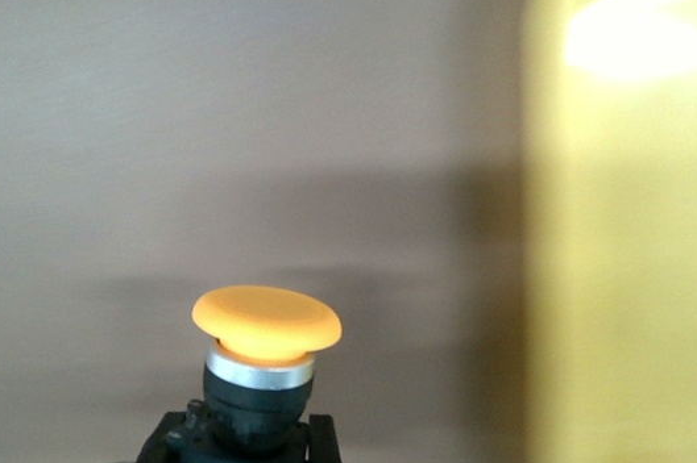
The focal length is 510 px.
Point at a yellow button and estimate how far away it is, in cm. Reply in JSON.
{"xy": [270, 326], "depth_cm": 12.3}
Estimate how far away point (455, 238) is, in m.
0.205
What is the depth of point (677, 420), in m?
0.222
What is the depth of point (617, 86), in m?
0.191
